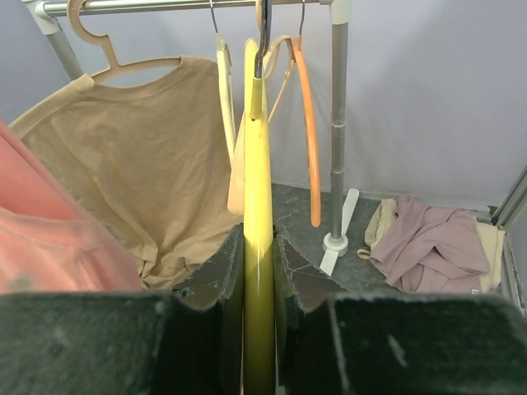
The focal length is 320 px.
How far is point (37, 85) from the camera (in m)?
0.86
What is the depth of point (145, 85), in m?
0.58
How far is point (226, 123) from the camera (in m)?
0.41
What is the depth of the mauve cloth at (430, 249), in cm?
62.2
